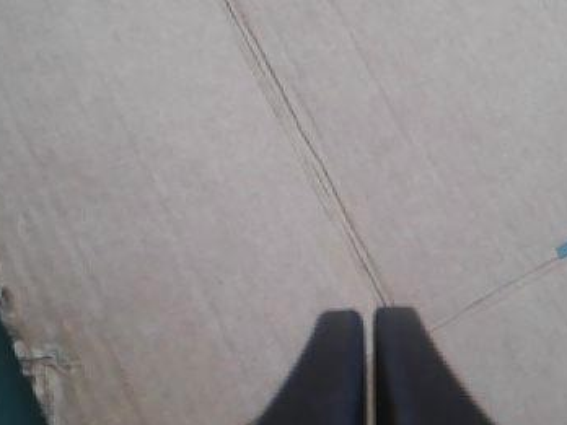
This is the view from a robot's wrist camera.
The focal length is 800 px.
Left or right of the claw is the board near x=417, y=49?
right

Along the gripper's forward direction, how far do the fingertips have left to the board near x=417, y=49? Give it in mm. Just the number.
169

